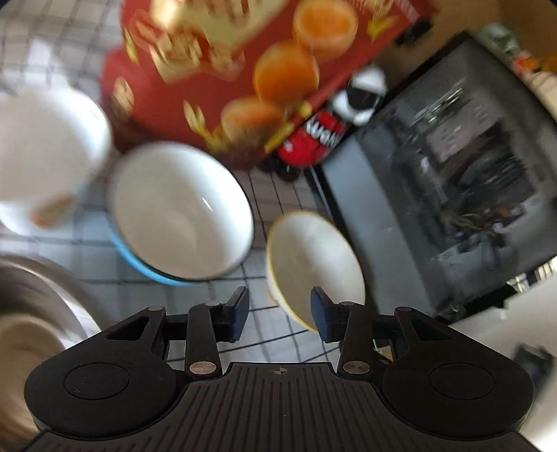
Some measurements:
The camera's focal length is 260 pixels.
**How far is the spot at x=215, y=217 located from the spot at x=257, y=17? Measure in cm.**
Close to 20 centimetres.

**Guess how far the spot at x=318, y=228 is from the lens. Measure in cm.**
Close to 33 centimetres.

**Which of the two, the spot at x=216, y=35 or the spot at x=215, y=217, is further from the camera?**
The spot at x=215, y=217 is the more distant one.

